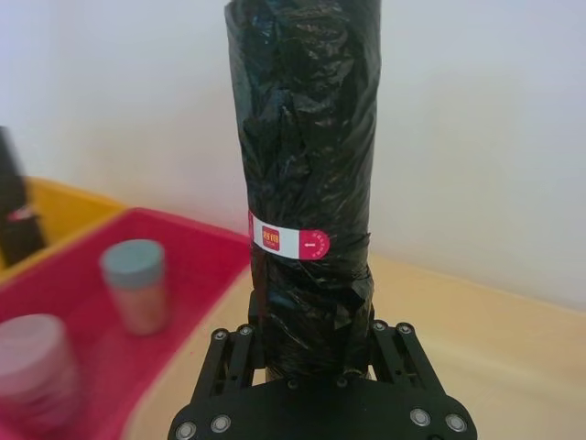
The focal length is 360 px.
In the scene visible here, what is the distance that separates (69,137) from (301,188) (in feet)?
1.750

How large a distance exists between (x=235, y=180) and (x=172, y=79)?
0.437 feet

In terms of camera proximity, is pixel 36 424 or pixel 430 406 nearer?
pixel 430 406

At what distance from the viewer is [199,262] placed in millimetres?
415

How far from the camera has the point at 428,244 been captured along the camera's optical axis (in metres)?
0.371

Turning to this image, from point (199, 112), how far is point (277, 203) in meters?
0.341

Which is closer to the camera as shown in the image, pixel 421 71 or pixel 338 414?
pixel 338 414

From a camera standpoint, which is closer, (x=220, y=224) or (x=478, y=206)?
(x=478, y=206)

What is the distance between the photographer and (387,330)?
0.146m

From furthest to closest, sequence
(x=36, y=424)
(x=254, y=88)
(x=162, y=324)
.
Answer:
(x=162, y=324)
(x=36, y=424)
(x=254, y=88)

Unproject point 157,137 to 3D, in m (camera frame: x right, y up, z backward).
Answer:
(-0.172, 0.103, -0.452)

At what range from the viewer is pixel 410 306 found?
348 millimetres

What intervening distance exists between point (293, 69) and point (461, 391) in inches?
12.60

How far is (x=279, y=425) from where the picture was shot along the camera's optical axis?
0.339ft

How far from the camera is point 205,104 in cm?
40.3

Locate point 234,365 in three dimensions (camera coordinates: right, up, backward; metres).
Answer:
(-0.022, -0.054, -0.133)

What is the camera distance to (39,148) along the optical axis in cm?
54.9

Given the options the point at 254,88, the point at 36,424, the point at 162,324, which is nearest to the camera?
the point at 254,88

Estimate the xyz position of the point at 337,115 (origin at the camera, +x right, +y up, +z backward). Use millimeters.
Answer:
(11, 28, -97)

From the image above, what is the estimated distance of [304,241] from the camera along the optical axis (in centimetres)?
11.1

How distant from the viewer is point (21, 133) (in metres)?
0.551

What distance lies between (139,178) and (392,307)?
36.9cm

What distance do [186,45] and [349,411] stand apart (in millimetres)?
390
